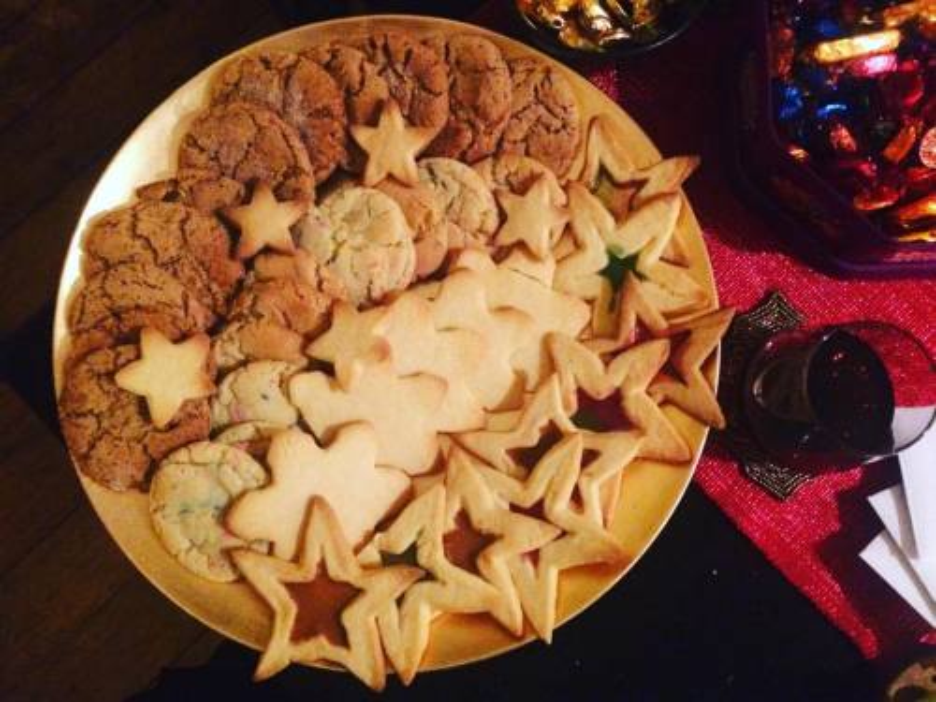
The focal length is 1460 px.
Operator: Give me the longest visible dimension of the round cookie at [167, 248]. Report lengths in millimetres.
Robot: 78 mm
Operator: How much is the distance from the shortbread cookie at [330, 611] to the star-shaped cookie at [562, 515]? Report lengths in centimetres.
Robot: 12.2 cm
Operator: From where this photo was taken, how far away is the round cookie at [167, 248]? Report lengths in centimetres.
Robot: 72.7 cm
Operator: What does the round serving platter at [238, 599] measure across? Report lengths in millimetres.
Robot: 331 mm
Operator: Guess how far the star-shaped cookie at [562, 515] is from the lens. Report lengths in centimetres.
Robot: 70.8 cm
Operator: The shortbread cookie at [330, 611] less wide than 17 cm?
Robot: yes
